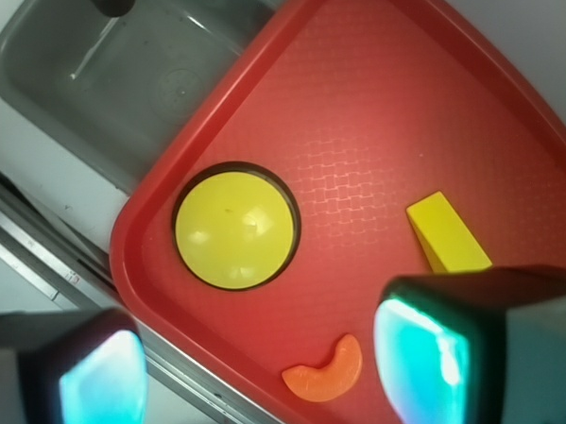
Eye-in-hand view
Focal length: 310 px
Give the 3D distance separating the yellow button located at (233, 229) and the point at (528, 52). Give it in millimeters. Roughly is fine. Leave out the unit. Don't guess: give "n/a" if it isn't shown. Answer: 268
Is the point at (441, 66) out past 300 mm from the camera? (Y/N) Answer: N
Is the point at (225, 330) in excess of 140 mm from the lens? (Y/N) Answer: Y
